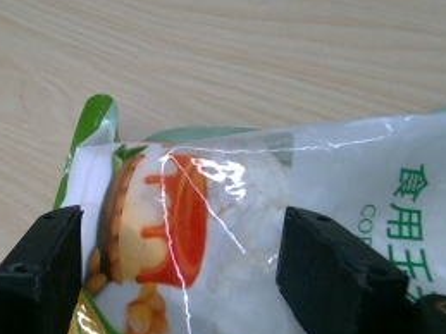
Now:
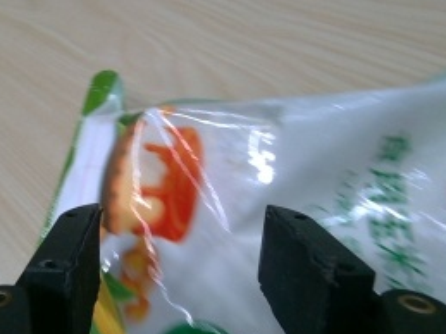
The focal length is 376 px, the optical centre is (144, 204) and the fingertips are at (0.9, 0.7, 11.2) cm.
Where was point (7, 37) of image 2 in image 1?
out of view
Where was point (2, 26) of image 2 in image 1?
out of view
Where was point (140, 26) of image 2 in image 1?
[37, 72]
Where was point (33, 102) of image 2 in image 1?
out of view
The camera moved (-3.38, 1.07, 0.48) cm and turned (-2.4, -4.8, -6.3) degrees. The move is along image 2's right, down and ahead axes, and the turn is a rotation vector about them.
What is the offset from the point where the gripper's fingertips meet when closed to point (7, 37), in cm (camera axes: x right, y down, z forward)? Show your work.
Same point in image 1: out of view, so can't triangulate
Depth by eye ≈ 25.2 cm
Right of the camera ≈ -9.2 cm
Down from the camera ≈ -11.4 cm
Offset = (right, down, depth) - fingertips = (-9.2, -11.4, 25.2) - (0.9, 0.7, 11.2) = (-10.1, -12.1, 14.0) cm
Would the fingertips close on that exact spot? no
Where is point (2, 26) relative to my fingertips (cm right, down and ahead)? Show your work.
Same point in image 1: out of view, so can't triangulate
Depth by eye ≈ 25.8 cm
Right of the camera ≈ -9.8 cm
Down from the camera ≈ -12.4 cm
Offset = (right, down, depth) - fingertips = (-9.8, -12.4, 25.8) - (0.9, 0.7, 11.2) = (-10.7, -13.1, 14.6) cm
Would the fingertips close on that exact spot? no
